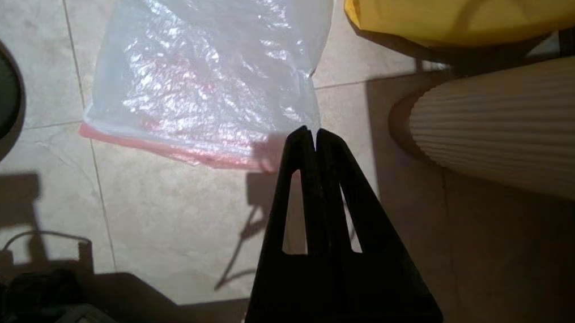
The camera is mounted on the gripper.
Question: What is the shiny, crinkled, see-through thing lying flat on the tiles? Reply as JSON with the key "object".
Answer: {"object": "plastic bag"}

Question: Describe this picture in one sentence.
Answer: A black two-fingered gripper points down at a pale tiled floor, with a crinkled clear and pinkish plastic bag ahead of it, a ribbed beige object on the right and something yellow at the top right.

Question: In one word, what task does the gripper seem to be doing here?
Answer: Grasping

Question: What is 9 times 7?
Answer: 9 times 7 is 63.

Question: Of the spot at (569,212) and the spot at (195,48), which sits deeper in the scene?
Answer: the spot at (569,212)

